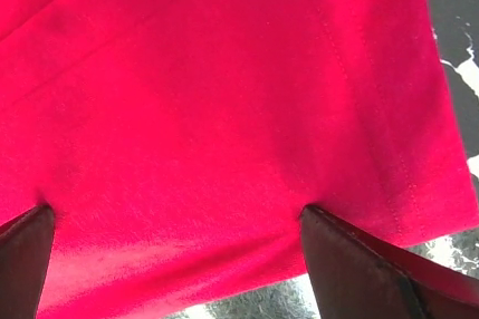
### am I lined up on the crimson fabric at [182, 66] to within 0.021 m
No

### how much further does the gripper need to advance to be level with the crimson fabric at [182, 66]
About 1.7 cm

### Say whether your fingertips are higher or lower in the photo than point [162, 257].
Higher

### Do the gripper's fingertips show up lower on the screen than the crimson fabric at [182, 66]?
Yes

